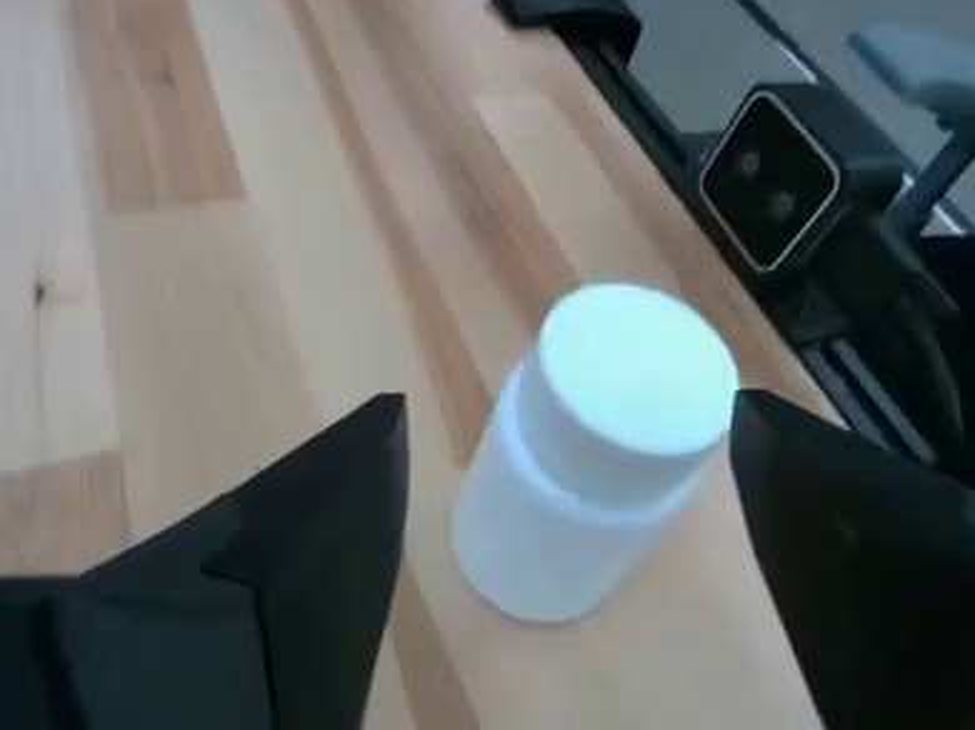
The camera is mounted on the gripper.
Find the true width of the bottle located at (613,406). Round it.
A grasp on the bottle located at (613,406) requires a jaw opening of about 4 centimeters.

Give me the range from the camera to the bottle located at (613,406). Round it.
The z-distance from the camera to the bottle located at (613,406) is 13 centimeters.

